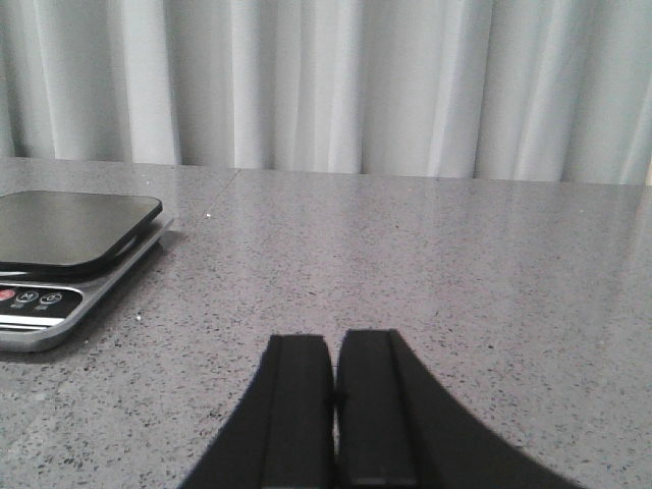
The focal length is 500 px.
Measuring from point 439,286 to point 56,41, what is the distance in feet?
1.955

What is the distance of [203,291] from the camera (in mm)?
380

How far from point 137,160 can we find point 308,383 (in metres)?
0.716

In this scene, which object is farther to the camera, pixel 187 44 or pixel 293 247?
pixel 187 44

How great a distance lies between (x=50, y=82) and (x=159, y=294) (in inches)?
18.47

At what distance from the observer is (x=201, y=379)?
11.40 inches

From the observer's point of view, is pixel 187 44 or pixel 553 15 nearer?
pixel 553 15

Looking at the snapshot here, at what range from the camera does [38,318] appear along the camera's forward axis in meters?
0.299

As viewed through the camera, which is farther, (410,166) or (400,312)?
(410,166)

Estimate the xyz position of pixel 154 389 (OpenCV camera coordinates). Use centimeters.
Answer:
(-9.3, 8.7, 28.0)

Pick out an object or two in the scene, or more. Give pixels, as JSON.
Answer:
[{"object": "scale", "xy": [61, 239]}]

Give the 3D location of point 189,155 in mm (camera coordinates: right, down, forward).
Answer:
(-196, -114, 743)

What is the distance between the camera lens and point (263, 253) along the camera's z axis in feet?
1.478

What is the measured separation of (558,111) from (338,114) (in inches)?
11.58

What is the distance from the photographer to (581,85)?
67.5 cm

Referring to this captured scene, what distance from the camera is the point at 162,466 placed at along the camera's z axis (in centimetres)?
23.4

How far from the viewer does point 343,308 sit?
0.370 metres

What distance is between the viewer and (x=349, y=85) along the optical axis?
0.678 metres
